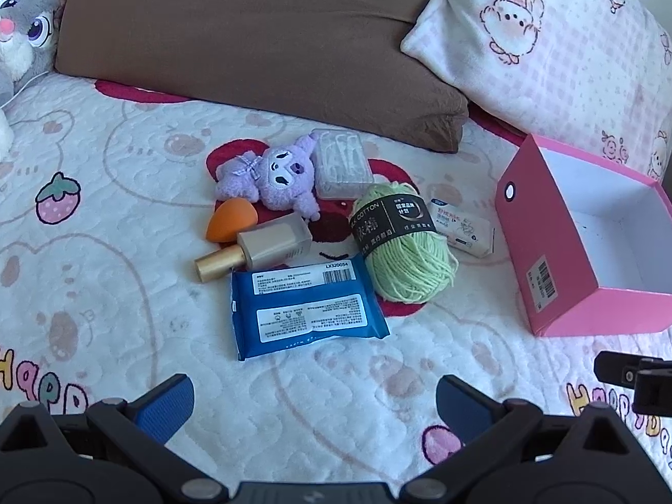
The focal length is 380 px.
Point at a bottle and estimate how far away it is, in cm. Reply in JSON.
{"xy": [269, 244], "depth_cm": 34.3}
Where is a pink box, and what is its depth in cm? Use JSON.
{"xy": [605, 260], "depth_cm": 42.4}
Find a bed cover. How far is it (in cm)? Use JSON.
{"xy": [61, 290], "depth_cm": 30.8}
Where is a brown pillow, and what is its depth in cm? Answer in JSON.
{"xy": [309, 45], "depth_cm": 40.0}
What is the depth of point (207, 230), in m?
0.353
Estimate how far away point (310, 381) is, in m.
0.305
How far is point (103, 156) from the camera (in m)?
0.397
